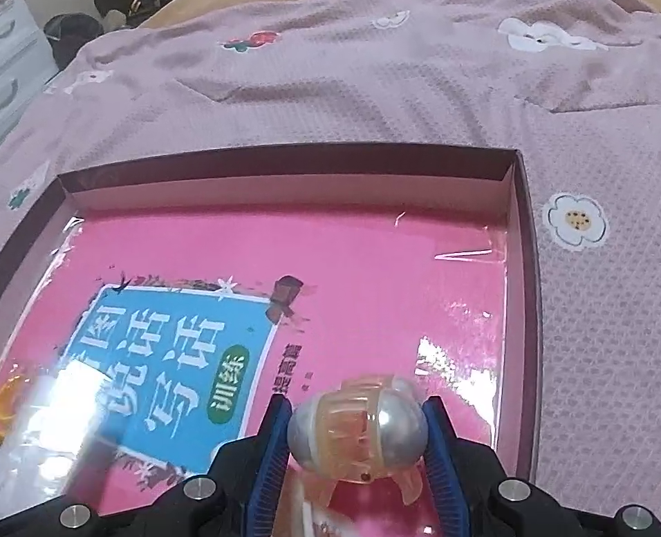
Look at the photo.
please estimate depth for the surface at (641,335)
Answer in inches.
5.2 in
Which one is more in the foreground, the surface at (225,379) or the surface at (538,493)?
the surface at (538,493)
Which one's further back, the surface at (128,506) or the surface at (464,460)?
the surface at (128,506)
